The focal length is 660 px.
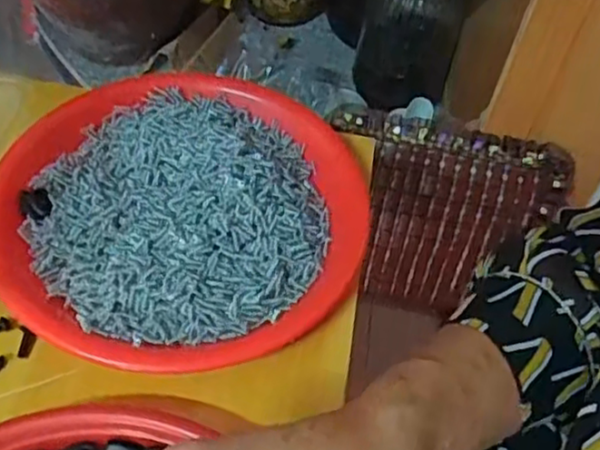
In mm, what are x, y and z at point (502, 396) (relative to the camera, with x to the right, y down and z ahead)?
(85, 72, 279)

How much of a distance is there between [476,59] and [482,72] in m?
0.03

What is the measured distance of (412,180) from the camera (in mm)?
862

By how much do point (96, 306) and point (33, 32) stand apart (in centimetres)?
103.4

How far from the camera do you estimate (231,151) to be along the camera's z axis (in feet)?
1.38

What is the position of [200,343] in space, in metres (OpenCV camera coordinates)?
(-0.055, 0.065, 0.362)

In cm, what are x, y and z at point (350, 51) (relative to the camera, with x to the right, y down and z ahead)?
(9.8, -33.5, 128.1)

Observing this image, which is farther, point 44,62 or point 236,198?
point 44,62

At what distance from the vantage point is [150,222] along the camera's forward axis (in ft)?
1.31

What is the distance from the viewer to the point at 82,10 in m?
1.01

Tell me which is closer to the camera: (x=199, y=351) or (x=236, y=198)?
(x=199, y=351)

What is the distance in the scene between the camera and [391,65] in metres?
1.11

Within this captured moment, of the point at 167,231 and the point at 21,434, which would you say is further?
the point at 167,231

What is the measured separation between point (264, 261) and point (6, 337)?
0.15m

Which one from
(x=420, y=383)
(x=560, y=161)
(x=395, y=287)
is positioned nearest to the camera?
(x=420, y=383)

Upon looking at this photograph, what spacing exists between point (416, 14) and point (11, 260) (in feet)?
2.83

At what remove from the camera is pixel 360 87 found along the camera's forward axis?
1.16 m

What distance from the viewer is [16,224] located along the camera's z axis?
397 mm

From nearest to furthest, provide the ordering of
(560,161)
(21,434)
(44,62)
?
(21,434) → (560,161) → (44,62)

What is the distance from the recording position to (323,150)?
17.94 inches

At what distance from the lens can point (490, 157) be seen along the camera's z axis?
82.9cm

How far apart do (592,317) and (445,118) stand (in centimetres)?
95.0

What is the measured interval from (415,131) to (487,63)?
33.2cm
